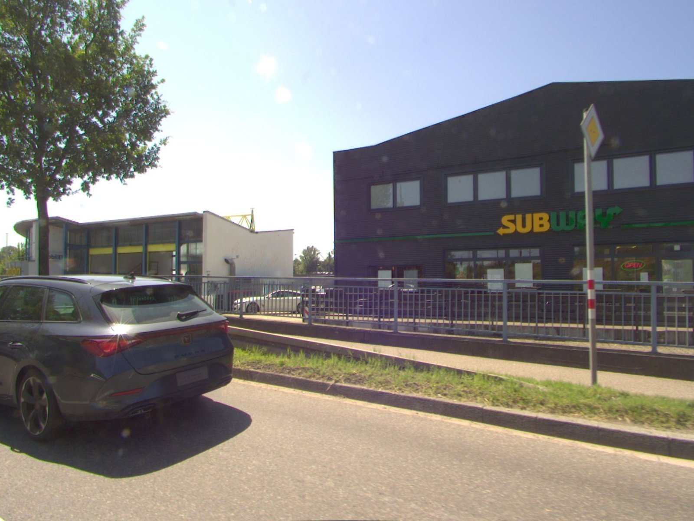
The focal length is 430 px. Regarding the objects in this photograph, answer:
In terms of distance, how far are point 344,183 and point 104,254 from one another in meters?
26.0

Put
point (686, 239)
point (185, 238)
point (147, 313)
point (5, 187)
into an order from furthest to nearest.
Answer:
1. point (185, 238)
2. point (686, 239)
3. point (5, 187)
4. point (147, 313)

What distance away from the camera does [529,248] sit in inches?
619

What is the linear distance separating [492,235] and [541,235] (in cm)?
169

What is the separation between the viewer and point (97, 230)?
32.6 meters

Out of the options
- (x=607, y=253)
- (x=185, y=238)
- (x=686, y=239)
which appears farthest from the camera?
(x=185, y=238)

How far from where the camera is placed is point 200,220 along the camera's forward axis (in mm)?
28301

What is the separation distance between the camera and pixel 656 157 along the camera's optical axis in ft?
46.4

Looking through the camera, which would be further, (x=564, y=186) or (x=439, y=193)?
(x=439, y=193)

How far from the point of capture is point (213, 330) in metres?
4.23

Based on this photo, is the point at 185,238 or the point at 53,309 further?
the point at 185,238

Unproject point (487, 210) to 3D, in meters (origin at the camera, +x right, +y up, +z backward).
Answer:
(5.35, 1.84, -16.29)

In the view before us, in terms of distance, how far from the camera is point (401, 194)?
17977mm

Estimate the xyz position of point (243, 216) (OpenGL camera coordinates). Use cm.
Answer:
(-797, 324, -3283)

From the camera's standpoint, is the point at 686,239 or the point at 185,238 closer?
the point at 686,239

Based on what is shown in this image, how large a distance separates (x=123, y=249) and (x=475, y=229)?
2592 cm

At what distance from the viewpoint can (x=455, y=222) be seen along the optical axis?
661 inches

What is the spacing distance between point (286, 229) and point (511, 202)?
23.5m

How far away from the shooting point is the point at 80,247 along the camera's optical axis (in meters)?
33.1

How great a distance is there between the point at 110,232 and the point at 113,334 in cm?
3261

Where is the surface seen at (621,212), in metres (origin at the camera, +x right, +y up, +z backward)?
(9.16, 1.55, -14.30)

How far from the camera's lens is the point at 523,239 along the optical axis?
1574cm

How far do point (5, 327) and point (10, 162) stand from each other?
934cm
